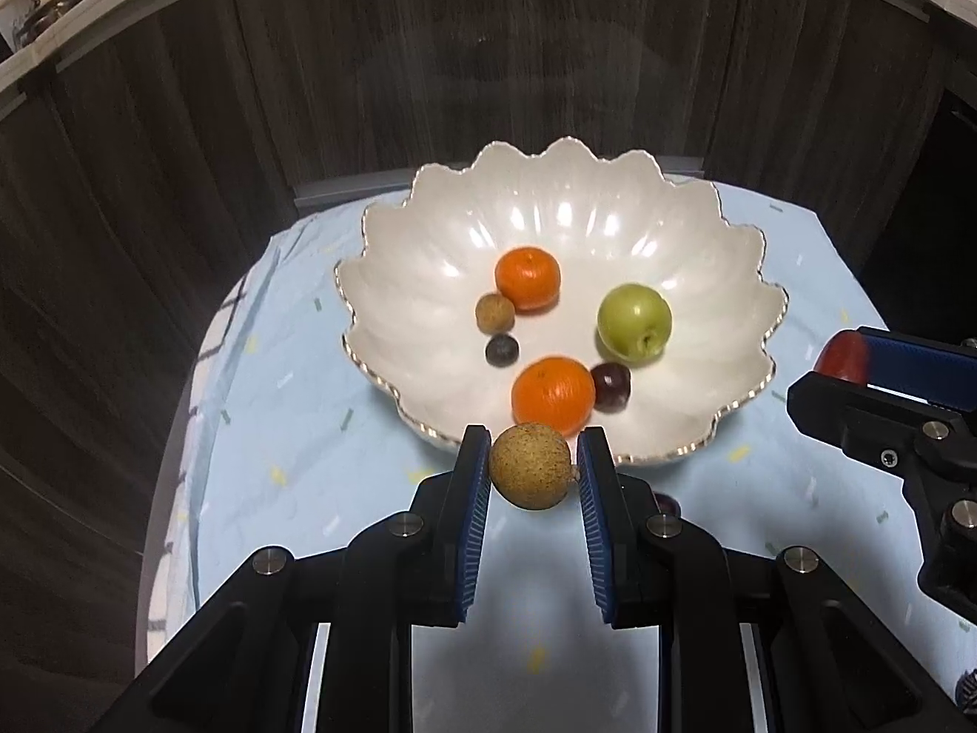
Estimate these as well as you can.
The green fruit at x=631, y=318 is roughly 4.8 centimeters across.
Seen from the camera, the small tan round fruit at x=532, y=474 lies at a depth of 10.5 centimeters.
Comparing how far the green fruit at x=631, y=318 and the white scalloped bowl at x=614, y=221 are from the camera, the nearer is the green fruit.
